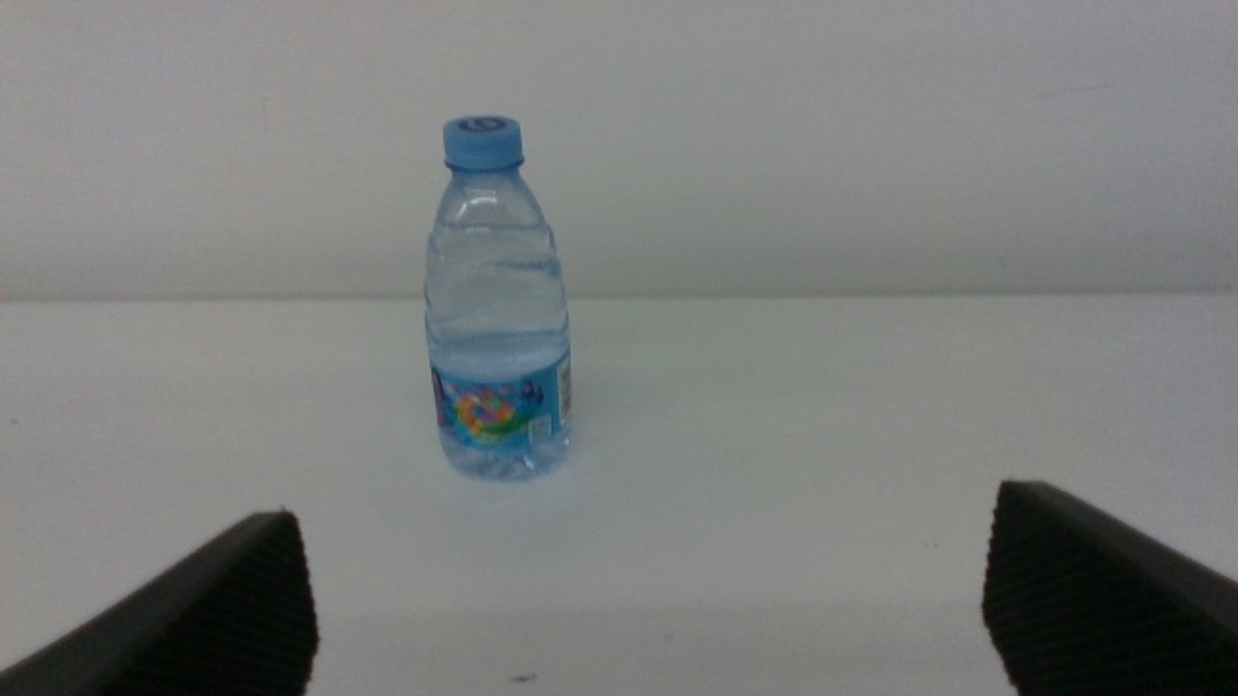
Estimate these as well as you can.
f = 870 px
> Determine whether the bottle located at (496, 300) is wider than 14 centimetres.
no
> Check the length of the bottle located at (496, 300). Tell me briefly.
About 16.0 centimetres, I think.
